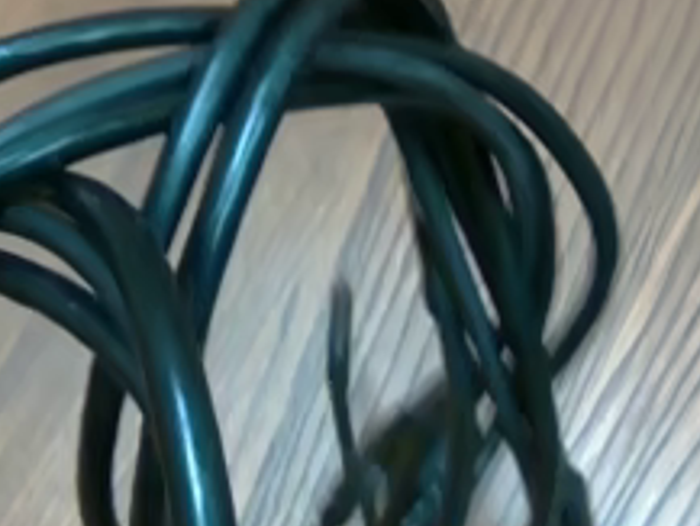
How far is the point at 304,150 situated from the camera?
0.45m

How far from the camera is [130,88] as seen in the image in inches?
4.56

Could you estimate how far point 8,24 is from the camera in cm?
48.8

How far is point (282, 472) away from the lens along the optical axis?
0.40m

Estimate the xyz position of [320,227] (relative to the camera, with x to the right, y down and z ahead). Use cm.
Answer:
(-1.3, -1.5, 43.3)

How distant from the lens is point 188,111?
0.368 feet

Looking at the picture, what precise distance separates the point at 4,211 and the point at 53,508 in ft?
1.03

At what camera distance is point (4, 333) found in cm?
43.0

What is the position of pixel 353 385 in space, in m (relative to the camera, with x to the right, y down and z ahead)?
(0.000, 0.047, 0.408)

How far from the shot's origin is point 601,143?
0.43 m

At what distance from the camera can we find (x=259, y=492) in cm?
39.6

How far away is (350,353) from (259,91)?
1.003 feet

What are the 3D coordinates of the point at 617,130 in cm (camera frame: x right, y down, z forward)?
(10.6, -5.3, 43.5)

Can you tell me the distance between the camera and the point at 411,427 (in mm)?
399
